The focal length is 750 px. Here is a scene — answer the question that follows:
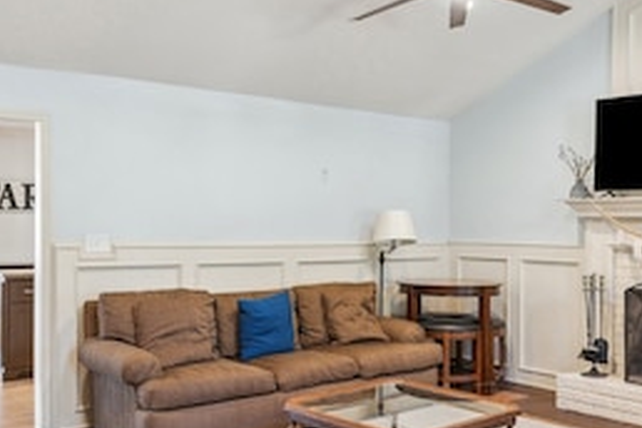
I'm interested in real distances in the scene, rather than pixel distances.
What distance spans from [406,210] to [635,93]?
213cm

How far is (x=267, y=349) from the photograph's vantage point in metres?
5.10

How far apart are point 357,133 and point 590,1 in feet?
6.87

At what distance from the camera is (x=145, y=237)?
5.26 metres

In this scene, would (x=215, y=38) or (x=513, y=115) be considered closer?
(x=215, y=38)

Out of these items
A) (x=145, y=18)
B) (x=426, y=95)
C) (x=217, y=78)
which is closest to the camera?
(x=145, y=18)

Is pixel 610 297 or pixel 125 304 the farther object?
pixel 610 297

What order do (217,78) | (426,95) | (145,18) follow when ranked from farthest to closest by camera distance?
(426,95)
(217,78)
(145,18)

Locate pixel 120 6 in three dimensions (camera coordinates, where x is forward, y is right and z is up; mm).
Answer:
(4426, -1181, 1219)

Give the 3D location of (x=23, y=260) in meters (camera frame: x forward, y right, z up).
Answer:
(8.94, -3.57, -0.56)

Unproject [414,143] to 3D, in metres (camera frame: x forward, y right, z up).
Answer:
(6.89, 0.85, 0.64)

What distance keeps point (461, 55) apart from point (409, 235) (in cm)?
148

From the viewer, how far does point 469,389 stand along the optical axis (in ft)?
19.9

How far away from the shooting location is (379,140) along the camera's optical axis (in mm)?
6636

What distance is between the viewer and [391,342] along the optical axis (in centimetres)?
561

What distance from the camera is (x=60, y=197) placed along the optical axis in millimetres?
4880

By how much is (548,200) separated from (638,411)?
1830 mm

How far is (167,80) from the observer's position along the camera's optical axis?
5309mm

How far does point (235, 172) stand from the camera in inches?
226

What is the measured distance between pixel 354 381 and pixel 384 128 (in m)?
2.54

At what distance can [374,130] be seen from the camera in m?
6.61

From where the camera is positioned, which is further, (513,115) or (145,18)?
(513,115)

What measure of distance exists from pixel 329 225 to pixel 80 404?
245 centimetres
